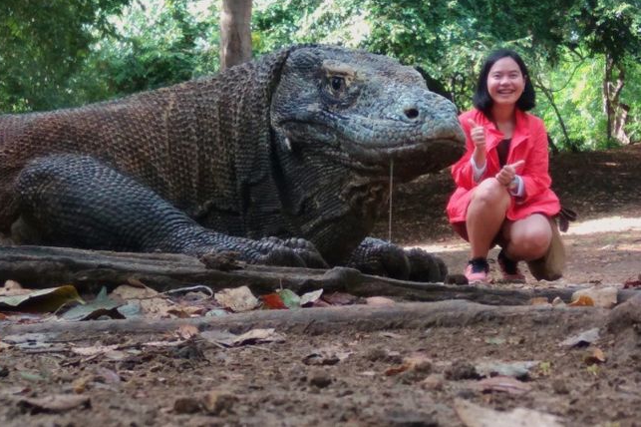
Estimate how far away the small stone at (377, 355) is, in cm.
187.5
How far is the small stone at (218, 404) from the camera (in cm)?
140.6
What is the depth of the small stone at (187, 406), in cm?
139.8
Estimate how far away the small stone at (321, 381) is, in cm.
162.3
